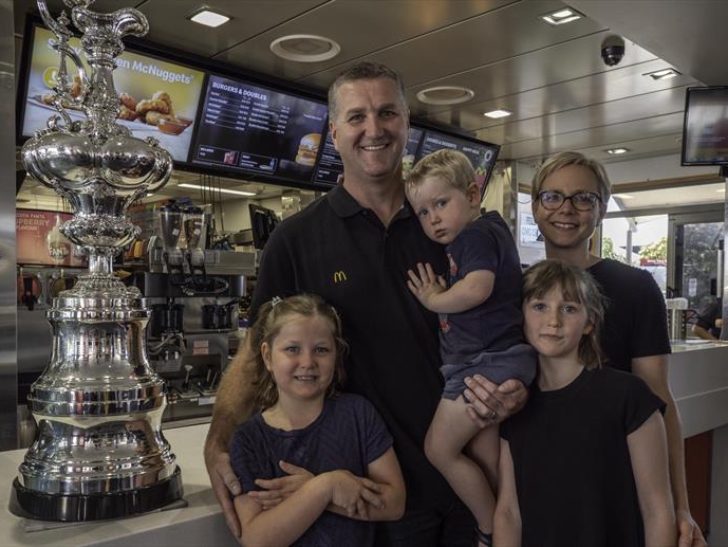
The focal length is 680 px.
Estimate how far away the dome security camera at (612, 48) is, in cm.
423.4
